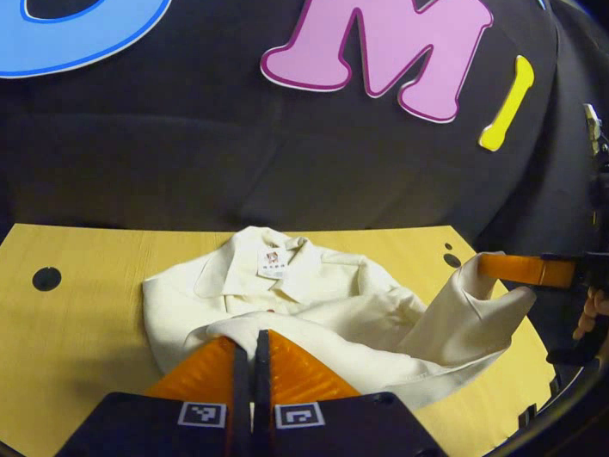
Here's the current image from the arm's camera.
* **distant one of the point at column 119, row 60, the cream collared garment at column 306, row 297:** the cream collared garment at column 306, row 297
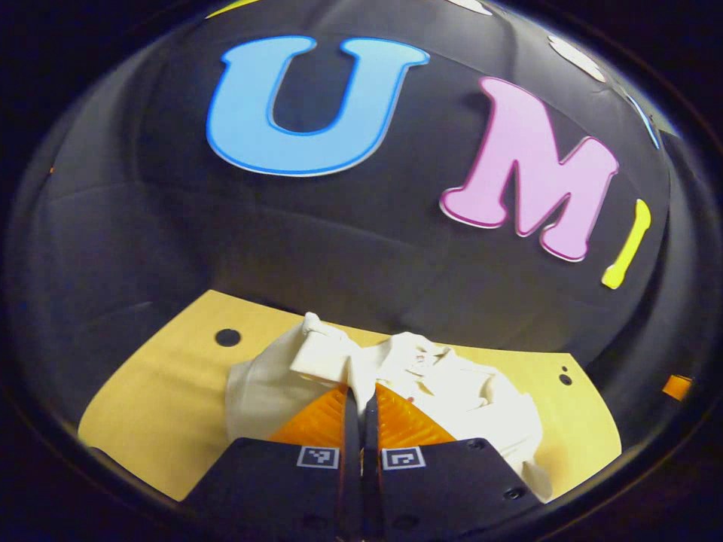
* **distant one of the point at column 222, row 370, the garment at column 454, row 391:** the garment at column 454, row 391
